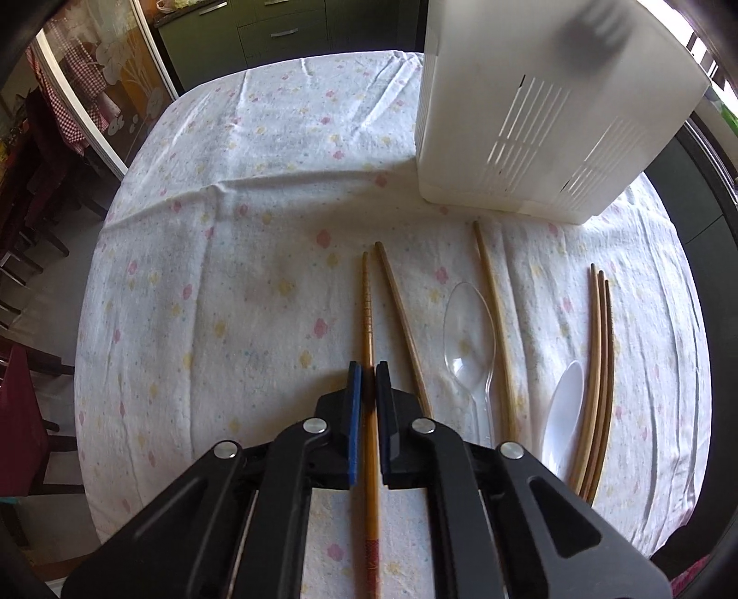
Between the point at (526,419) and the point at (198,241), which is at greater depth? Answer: That would be the point at (198,241).
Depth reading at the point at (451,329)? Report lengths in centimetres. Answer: The point at (451,329) sits about 13.6 centimetres away.
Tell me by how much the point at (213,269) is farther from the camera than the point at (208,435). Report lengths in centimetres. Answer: 2.9 centimetres behind.
